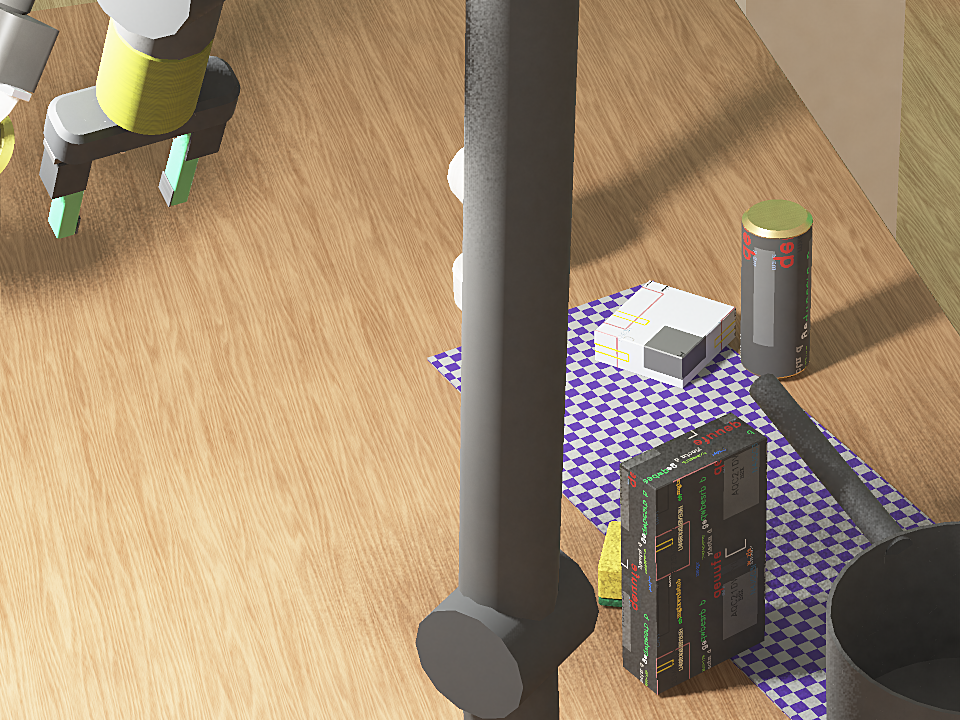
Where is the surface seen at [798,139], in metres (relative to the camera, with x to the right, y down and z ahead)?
(0.274, -0.190, 2.783)

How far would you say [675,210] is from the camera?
8.837 feet

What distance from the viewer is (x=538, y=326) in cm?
183.3

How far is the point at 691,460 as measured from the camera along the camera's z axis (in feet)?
6.896

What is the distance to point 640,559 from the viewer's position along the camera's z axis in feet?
6.974

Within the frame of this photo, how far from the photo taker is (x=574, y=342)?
253.1cm

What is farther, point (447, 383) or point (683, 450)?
point (447, 383)

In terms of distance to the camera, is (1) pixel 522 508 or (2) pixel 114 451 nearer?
(1) pixel 522 508

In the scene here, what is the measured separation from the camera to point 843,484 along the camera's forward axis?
84.88 inches

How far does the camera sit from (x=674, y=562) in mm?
2121

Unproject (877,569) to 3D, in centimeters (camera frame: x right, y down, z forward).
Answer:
(26.1, 13.7, 212.4)

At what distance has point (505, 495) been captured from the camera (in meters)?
1.900

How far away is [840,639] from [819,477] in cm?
12.1

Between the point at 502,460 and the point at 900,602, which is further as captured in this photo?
the point at 900,602

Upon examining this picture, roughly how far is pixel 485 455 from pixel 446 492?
49.1 cm

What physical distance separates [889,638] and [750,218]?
395 mm

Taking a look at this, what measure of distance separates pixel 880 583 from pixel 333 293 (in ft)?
2.106
